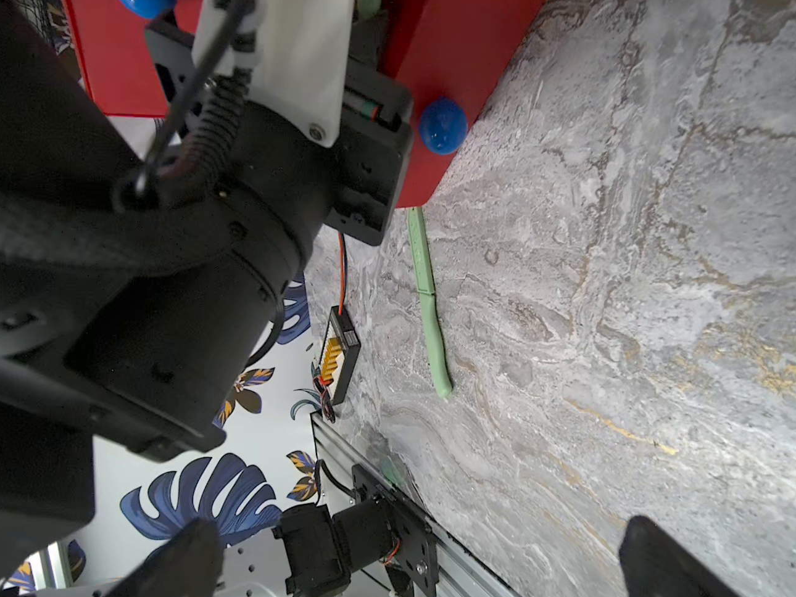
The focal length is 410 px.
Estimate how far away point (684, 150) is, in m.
0.181
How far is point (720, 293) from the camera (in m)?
0.176
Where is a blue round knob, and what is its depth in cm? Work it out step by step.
Location: (443, 118)
Edge pixels: (422, 112), (462, 140)
Size in pixels = √((462 - 422)² + (140 - 112)²) = 49 px
True size ≈ 2.9 cm
Distance from the camera = focal length · true size / size in pixels = 410 · 2.9 / 49 = 24.3 cm
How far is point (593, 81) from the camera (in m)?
0.212
